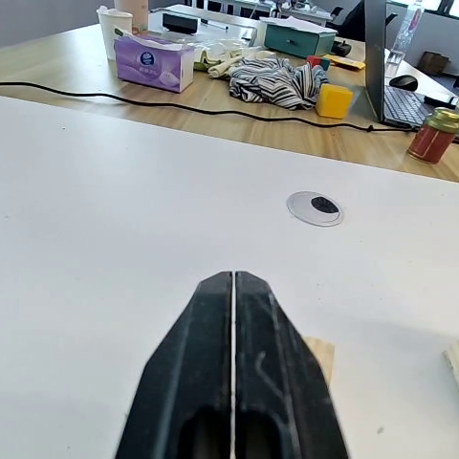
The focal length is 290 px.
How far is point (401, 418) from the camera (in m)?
0.17
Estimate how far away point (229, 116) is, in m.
0.50
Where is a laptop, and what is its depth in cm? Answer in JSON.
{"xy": [397, 107], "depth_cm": 65.0}
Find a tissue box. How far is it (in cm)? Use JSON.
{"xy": [148, 61], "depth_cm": 54.3}
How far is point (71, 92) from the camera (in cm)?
47.7
